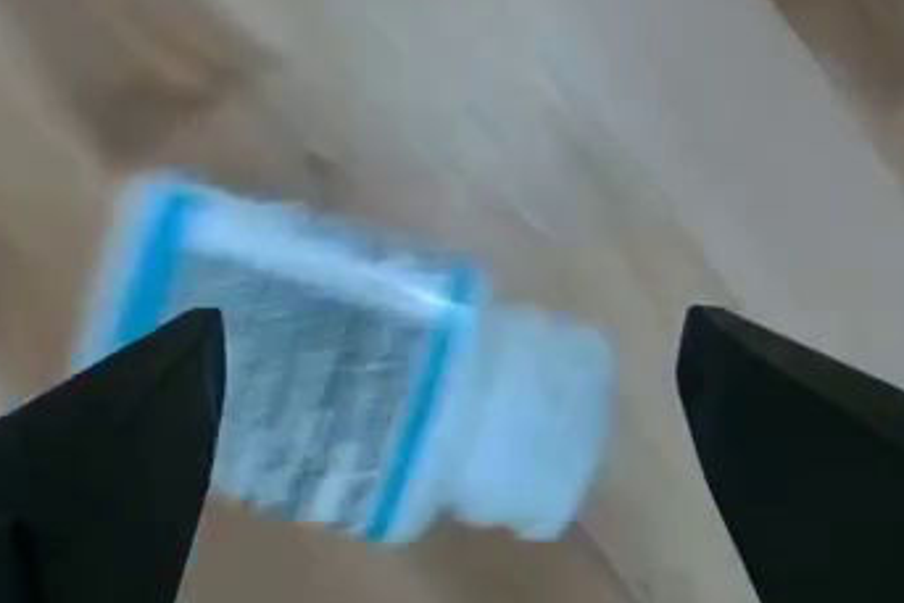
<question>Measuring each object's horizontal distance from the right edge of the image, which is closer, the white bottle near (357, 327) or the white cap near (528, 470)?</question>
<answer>the white cap</answer>
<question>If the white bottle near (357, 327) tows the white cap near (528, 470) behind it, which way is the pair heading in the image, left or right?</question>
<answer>left</answer>
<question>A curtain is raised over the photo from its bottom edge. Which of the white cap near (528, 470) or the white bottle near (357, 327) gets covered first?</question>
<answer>the white cap</answer>
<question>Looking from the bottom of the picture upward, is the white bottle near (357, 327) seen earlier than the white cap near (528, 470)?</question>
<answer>no</answer>
